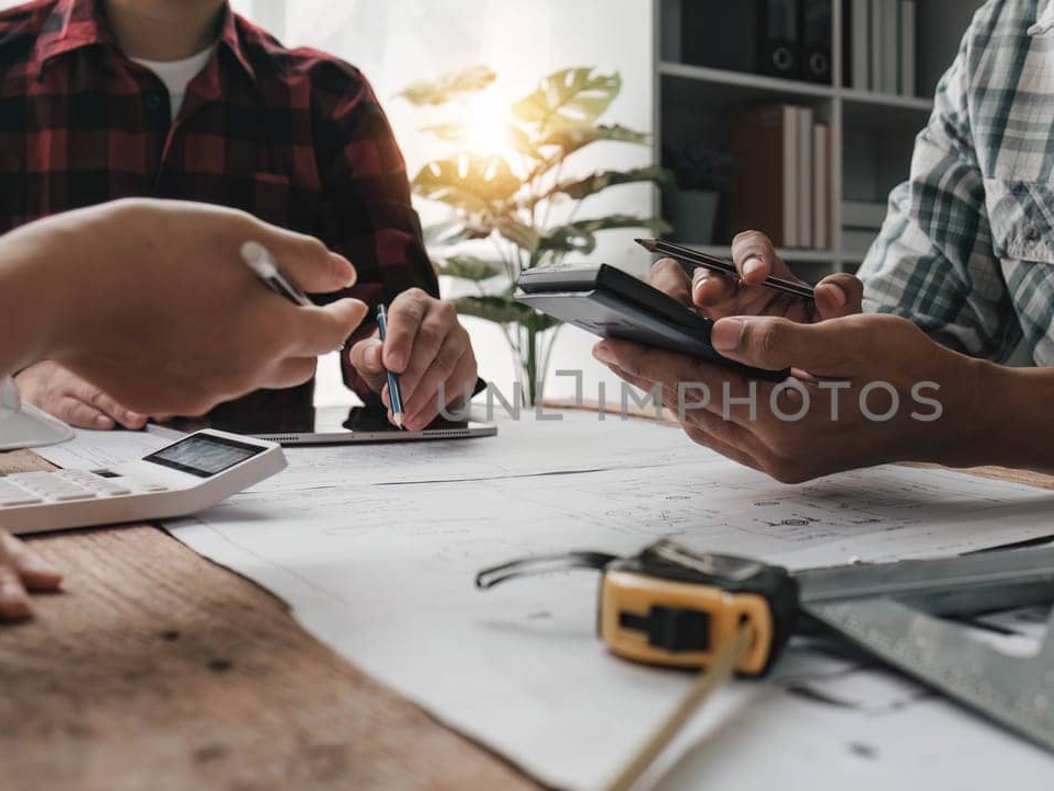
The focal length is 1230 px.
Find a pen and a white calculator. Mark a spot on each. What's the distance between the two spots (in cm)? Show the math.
Pen: at (721, 265), depth ~ 86.3 cm
White calculator: at (127, 484), depth ~ 61.2 cm
Gap in the image plane ~ 33.2 cm
Depth gap = 86.3 - 61.2 = 25.1 cm
Distance = sqrt(gap in the image plane**2 + depth gap**2) = sqrt(33.2**2 + 25.1**2) = 41.6 cm
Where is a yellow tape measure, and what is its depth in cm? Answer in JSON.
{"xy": [679, 604], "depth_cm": 39.1}
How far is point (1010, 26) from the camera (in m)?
1.150
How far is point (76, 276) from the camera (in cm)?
43.9
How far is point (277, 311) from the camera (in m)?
0.500
